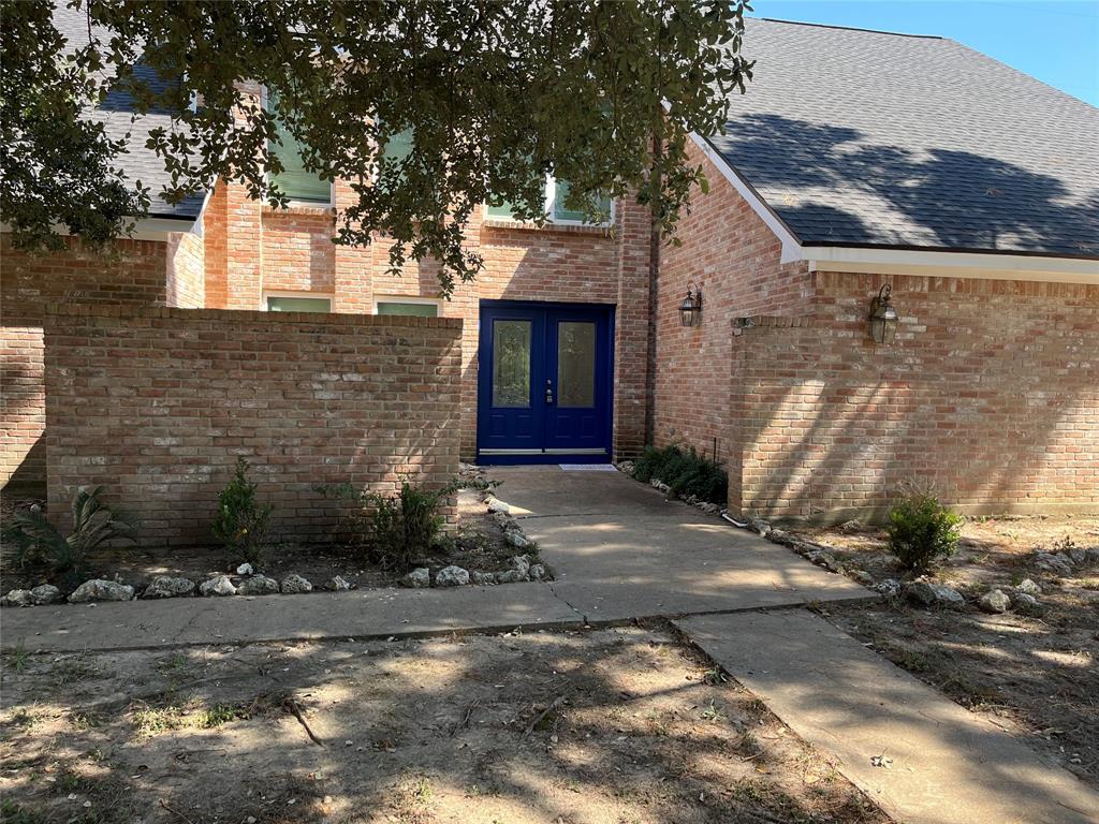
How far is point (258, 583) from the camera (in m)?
5.016
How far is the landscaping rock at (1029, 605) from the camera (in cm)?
505.1
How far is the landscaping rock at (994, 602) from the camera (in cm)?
501.2
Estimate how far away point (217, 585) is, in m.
4.918
